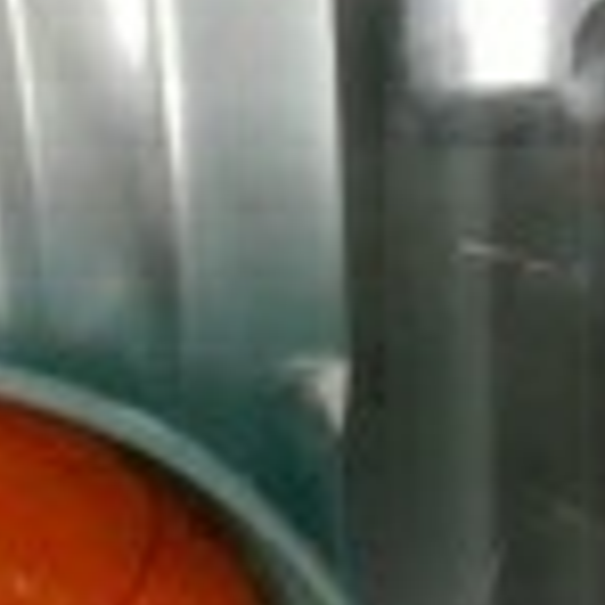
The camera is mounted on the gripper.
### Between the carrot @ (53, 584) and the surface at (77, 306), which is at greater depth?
the surface at (77, 306)

